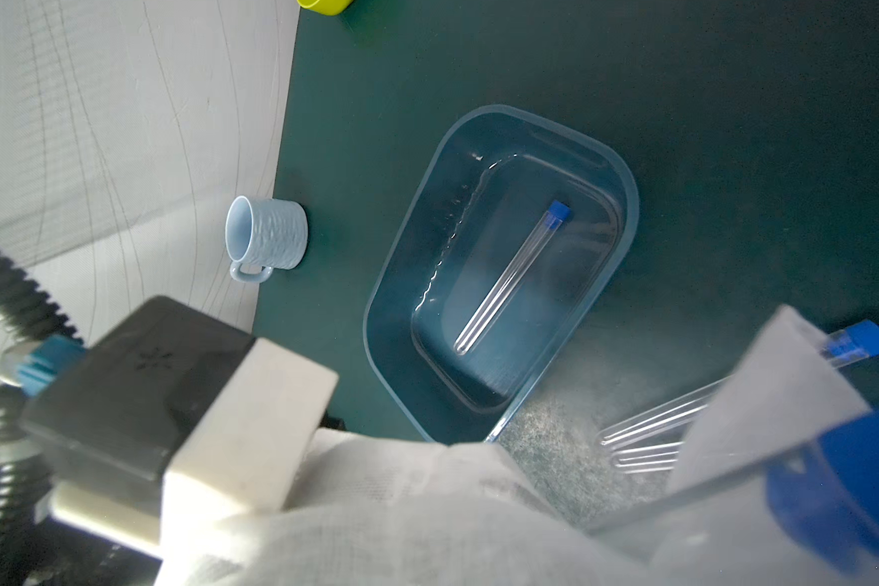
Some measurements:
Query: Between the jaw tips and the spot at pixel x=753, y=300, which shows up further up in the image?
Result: The spot at pixel x=753, y=300
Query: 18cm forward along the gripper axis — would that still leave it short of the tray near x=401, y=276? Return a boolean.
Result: True
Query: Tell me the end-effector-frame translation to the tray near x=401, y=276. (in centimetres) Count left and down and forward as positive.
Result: +0.9, +6.1, +24.1
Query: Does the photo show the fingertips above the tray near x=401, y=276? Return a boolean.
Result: False
